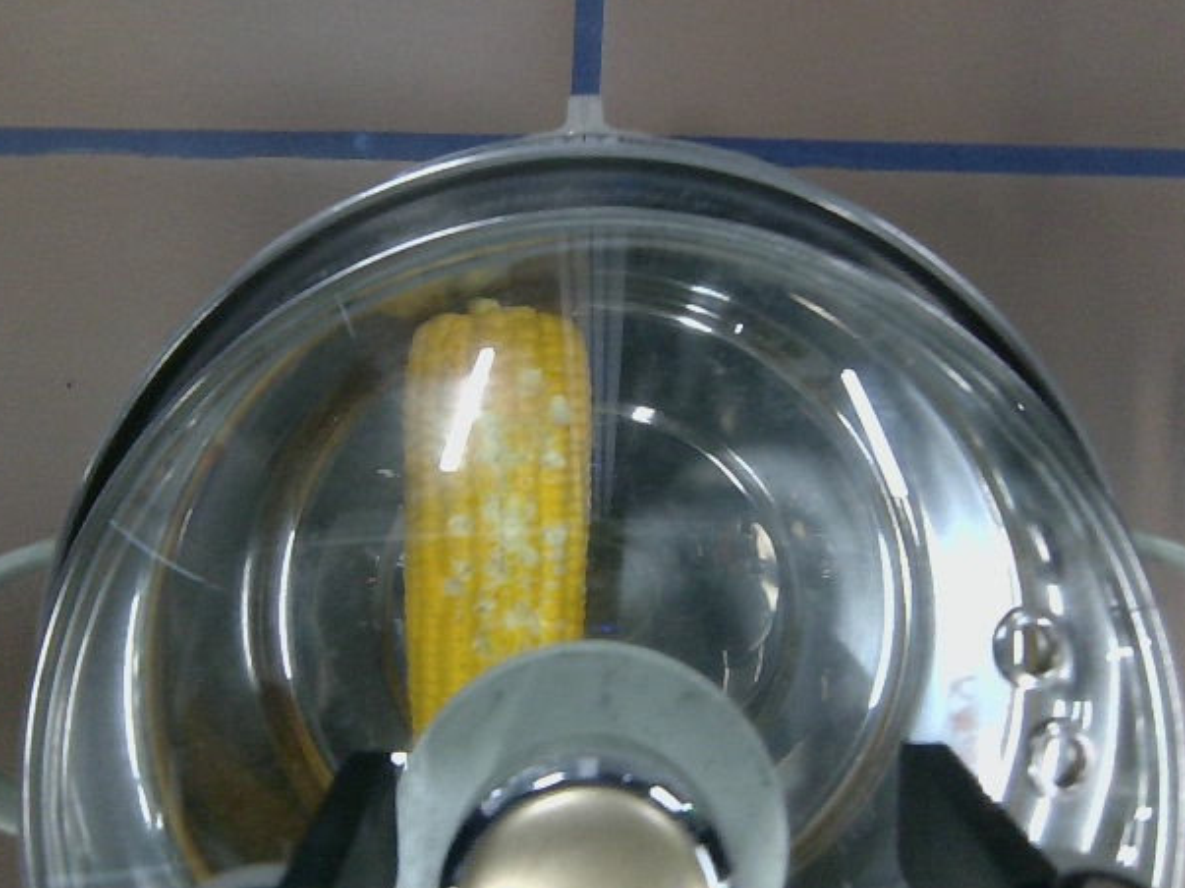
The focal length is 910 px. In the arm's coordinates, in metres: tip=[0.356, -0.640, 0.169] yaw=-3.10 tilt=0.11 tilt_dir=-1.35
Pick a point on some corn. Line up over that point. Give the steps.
Corn: at (498, 397)
Going straight down, the gripper lands at: (643, 781)
Gap right in the image: about -0.033 m
Gap up in the image: about 0.072 m
Image right, in the arm's axes = (cos(yaw), sin(yaw)) = (cos(-3.10), sin(-3.10)) = (-0.999, -0.042)
Image up, in the arm's axes = (-sin(yaw), cos(yaw)) = (0.042, -0.999)
Move = gap right * image right + gap up * image up = -0.033 * (-0.999, -0.042) + 0.072 * (0.042, -0.999) = (0.036, -0.071) m
Goal = tip + move = (0.356, -0.640) + (0.036, -0.071) = (0.392, -0.711) m
Distance to move = sqrt(0.036^2 + (-0.071)^2) = 0.080 m
Lined up before moving (within 0.02 m)? 0.080 >= 0.02, so no
